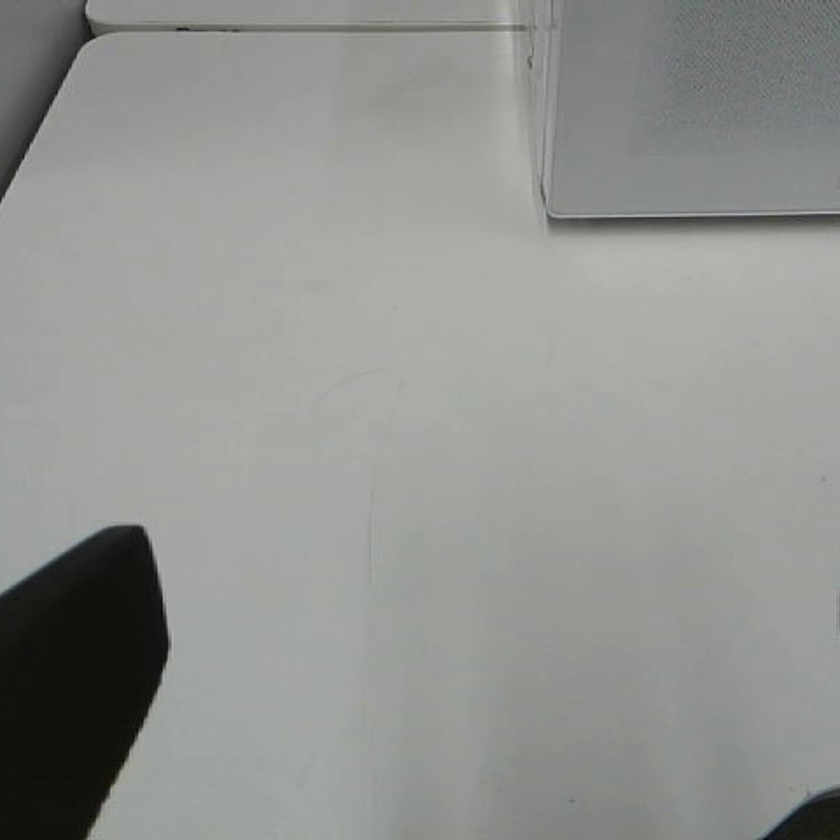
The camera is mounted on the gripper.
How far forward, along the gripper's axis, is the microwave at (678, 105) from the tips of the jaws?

0.398 m

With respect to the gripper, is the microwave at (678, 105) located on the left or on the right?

right

